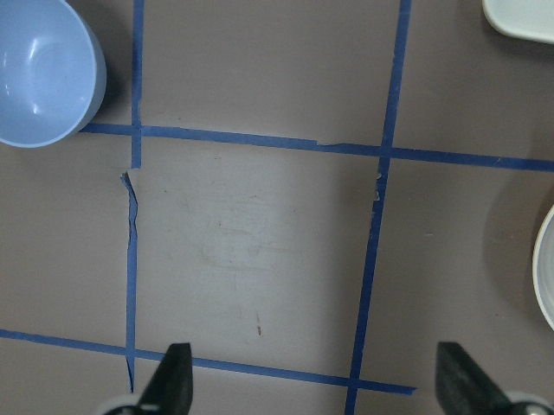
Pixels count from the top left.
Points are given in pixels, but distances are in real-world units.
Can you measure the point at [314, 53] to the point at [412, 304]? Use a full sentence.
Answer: In the real scene, the point at [314, 53] and the point at [412, 304] are separated by 26 cm, point to point.
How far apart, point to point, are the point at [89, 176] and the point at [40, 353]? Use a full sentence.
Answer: The estimated distance from the point at [40, 353] to the point at [89, 176] is 21 cm.
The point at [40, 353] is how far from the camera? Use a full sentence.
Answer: The point at [40, 353] has a depth from the camera of 45 cm.
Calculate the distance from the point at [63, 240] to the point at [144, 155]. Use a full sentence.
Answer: The point at [63, 240] and the point at [144, 155] are 13 cm apart.
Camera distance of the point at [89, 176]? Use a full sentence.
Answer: Looking through the camera, the point at [89, 176] is about 41 cm away.
